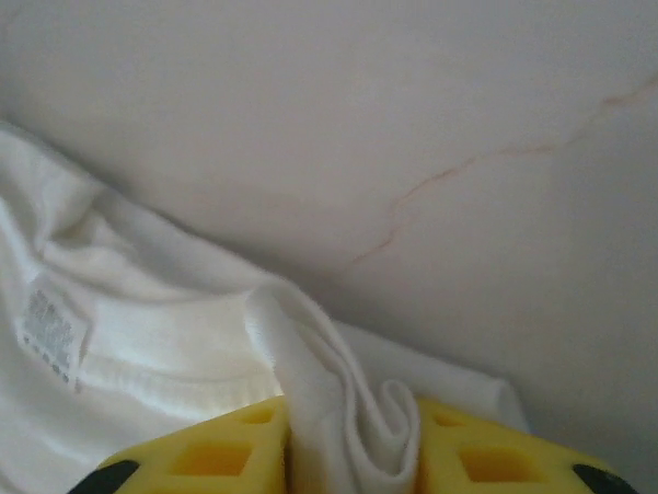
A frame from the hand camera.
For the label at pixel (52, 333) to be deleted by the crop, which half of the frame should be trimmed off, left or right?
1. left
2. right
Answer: 1
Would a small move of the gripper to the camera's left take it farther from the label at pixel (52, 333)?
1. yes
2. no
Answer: 2
